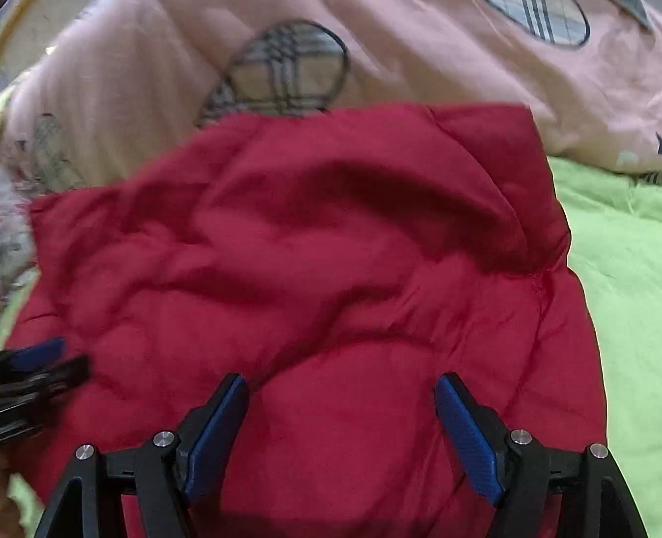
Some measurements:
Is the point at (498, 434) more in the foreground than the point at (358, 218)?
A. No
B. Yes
B
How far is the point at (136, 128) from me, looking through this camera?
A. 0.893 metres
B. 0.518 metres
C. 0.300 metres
C
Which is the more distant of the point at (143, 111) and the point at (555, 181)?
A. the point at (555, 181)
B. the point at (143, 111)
B
